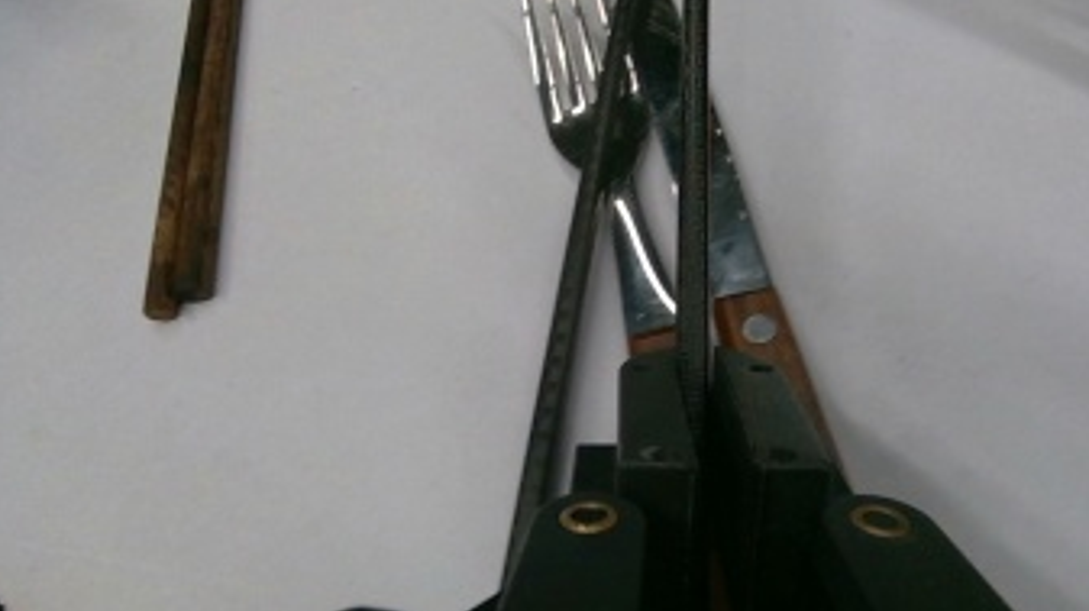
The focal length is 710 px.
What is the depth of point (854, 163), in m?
0.152
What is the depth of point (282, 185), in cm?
17.2
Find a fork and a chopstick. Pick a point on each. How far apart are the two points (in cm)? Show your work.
Fork: pixel (563, 56), depth ≈ 17.5 cm
Chopstick: pixel (182, 263), depth ≈ 16.0 cm
Offset in the image plane ≈ 10.1 cm
Depth offset = 17.5 − 16.0 = 1.5 cm
Distance = √(offset in the image plane² + depth offset²) = √(10.1² + 1.5²) = 10.2 cm
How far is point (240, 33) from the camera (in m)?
0.196
